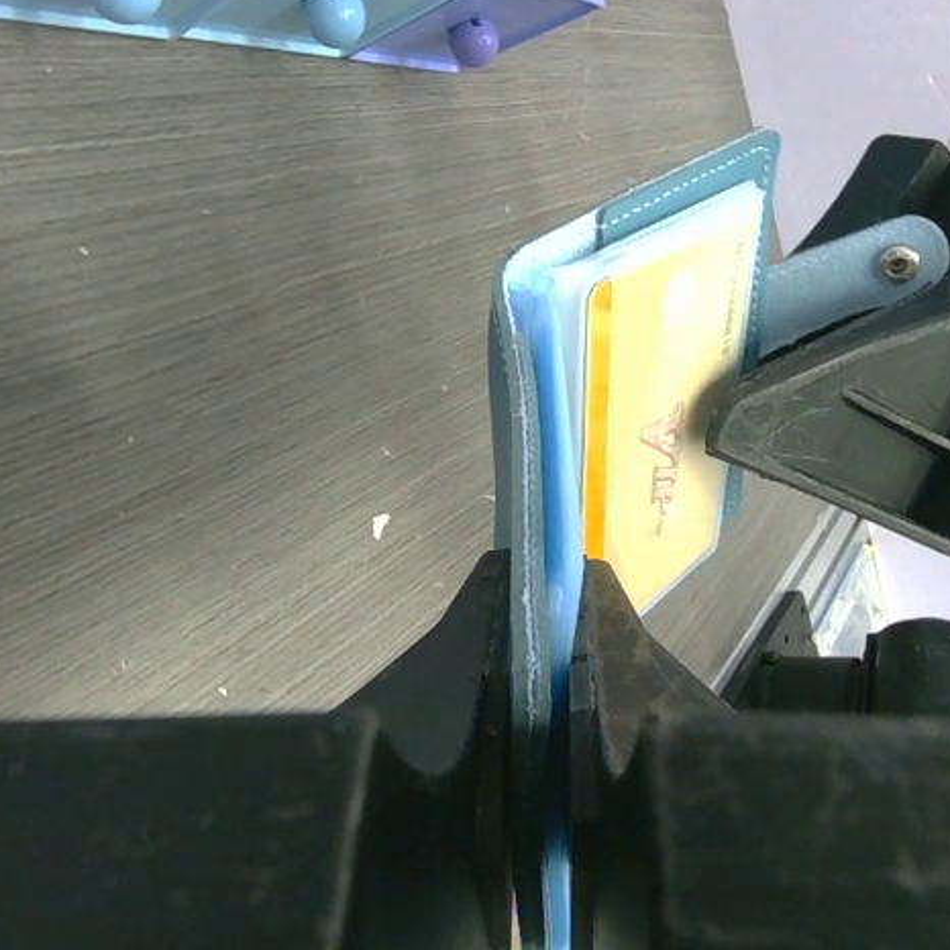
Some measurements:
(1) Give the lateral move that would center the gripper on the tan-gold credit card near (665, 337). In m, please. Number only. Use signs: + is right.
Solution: +0.024
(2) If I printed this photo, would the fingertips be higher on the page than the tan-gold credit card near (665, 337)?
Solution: no
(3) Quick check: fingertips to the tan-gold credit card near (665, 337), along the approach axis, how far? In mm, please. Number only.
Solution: 43
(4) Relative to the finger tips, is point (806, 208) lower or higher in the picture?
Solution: higher
